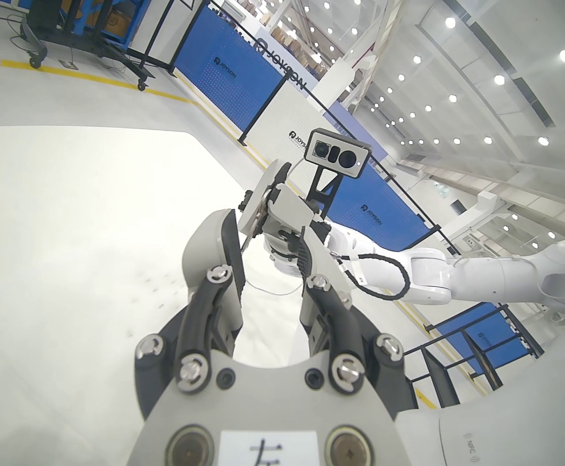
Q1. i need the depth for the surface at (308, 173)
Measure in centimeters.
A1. Approximately 319.7cm.

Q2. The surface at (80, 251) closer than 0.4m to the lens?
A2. Yes.

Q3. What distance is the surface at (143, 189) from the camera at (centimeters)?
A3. It's roughly 38.9cm from the lens.

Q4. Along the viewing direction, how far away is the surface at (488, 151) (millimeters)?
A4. The depth is 4401mm.

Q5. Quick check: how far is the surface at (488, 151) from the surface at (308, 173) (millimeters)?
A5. Around 4587mm, point to point.

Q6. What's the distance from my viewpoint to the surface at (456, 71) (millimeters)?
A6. The camera is 3497mm from the surface at (456, 71).

